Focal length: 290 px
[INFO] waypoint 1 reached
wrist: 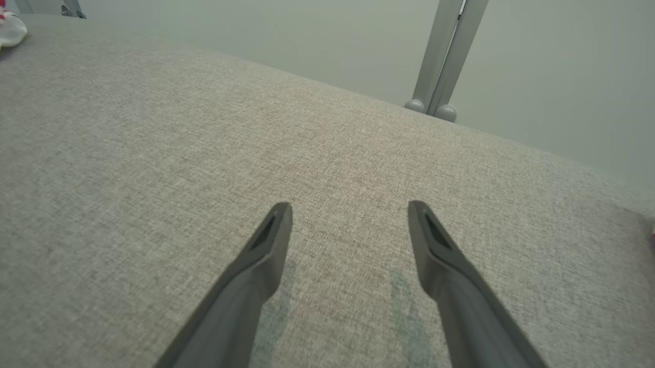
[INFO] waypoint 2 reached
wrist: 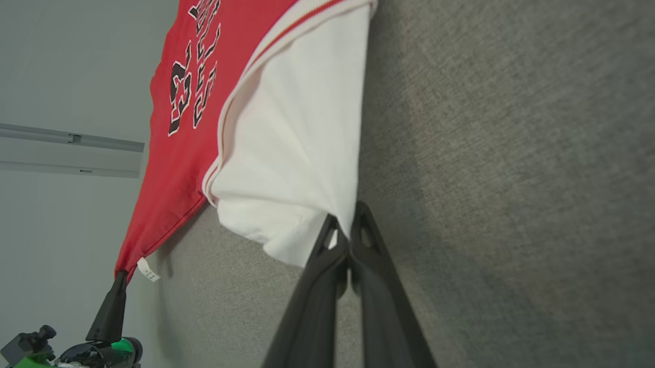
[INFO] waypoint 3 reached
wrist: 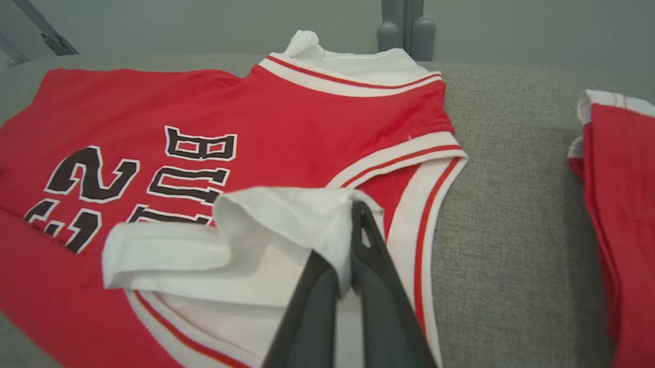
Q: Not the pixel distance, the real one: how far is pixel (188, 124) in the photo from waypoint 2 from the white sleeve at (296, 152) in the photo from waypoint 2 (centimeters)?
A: 18.9 centimetres
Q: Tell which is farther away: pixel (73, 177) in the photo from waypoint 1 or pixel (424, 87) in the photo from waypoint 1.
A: pixel (424, 87) in the photo from waypoint 1
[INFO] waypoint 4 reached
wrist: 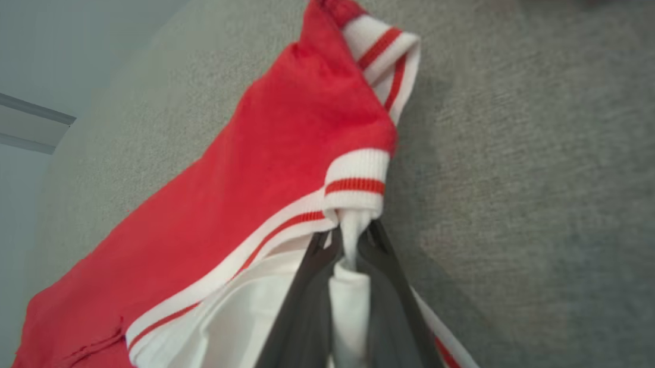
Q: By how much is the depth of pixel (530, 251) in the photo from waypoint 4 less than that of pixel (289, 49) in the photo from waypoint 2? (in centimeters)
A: 4.7 centimetres
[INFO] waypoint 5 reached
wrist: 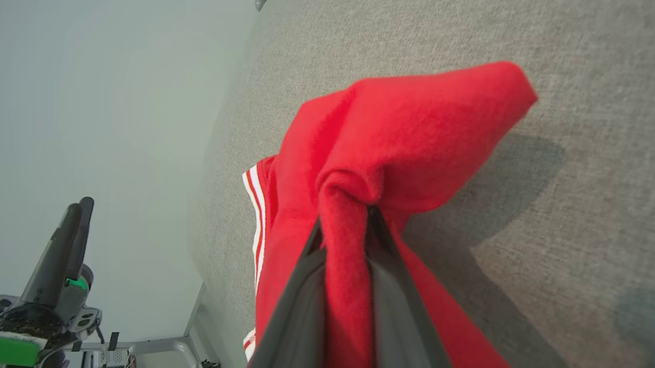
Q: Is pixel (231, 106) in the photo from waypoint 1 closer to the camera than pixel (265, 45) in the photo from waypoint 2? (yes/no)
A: no
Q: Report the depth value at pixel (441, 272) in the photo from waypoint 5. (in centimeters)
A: 13.4 centimetres
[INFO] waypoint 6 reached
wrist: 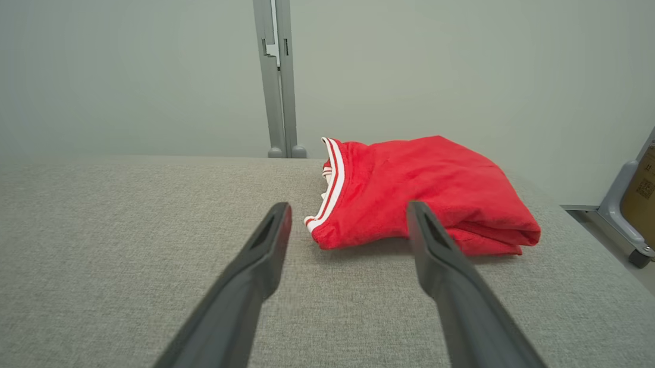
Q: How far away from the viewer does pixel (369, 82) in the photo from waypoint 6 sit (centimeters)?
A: 68.7 centimetres
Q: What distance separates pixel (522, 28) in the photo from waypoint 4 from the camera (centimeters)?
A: 8.2 centimetres
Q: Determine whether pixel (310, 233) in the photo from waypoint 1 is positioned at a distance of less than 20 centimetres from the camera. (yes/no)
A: yes
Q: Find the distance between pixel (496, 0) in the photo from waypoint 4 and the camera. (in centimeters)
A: 8.8 centimetres
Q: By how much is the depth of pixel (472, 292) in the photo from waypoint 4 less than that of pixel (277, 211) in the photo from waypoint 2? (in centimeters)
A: 6.0 centimetres
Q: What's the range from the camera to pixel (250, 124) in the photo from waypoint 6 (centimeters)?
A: 74.8 centimetres
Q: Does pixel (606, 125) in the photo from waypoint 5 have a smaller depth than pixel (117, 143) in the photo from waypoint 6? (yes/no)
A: yes
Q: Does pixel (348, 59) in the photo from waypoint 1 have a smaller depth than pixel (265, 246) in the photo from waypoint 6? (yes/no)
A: no
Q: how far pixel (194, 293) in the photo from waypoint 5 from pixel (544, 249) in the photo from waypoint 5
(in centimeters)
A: 105.2 centimetres
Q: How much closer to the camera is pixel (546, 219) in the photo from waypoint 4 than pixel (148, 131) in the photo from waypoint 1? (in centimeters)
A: 13.1 centimetres
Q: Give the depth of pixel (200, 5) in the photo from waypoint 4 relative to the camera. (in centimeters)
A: 19.3 centimetres
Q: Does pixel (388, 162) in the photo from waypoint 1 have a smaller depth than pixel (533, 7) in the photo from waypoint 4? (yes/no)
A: no
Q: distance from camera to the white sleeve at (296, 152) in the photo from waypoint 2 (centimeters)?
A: 12.6 centimetres
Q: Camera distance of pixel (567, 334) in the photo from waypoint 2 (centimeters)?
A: 7.6 centimetres
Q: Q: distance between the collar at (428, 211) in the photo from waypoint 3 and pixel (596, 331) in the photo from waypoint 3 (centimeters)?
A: 8.3 centimetres
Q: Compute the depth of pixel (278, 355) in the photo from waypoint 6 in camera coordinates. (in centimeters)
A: 19.5 centimetres
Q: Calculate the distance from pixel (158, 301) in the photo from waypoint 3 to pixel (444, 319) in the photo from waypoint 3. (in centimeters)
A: 13.0 centimetres
